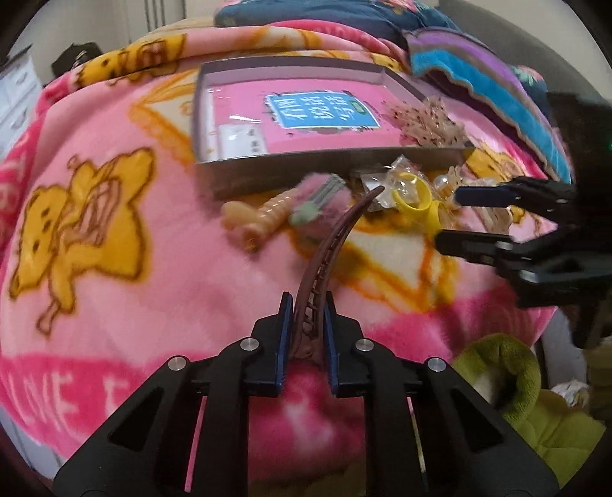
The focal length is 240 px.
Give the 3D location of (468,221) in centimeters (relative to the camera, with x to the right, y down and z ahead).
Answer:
(16.6, -2.3, 19.9)

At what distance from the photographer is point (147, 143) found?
19.2cm

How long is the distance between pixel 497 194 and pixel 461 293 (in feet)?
0.293

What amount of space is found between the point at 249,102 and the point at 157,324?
10.06 inches

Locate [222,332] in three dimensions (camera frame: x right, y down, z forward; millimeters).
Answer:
(-47, 50, 121)

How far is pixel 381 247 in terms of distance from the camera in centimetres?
16.8

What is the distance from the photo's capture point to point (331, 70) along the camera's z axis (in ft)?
0.984

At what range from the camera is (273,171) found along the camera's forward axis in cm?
16.3

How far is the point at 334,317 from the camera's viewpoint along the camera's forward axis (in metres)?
0.095

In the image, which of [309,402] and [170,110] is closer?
[309,402]

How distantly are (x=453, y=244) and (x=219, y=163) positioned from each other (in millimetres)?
159

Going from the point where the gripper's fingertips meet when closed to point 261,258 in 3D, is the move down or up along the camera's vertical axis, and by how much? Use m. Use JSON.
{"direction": "up", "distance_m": 0.025}

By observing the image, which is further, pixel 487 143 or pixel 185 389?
pixel 487 143

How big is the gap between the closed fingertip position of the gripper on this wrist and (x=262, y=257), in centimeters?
4.3

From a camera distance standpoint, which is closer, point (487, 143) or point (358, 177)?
point (358, 177)

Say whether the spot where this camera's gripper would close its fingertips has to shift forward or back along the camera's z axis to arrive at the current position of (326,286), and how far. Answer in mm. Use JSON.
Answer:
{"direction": "back", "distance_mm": 18}

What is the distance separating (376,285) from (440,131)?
0.711 ft

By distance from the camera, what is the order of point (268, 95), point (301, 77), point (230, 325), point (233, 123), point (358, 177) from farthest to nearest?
1. point (301, 77)
2. point (268, 95)
3. point (233, 123)
4. point (358, 177)
5. point (230, 325)

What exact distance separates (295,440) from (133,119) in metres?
0.355

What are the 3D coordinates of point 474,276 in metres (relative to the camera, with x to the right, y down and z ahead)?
(0.151, 0.029, 0.170)

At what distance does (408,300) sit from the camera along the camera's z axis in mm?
149

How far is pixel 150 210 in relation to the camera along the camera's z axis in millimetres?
157

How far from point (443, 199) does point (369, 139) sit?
102 millimetres

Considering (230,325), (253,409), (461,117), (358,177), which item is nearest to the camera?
(253,409)

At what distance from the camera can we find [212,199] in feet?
0.564

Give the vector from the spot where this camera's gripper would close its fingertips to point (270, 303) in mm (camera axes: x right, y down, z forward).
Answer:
(-20, 0, 5)

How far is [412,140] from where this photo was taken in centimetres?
23.8
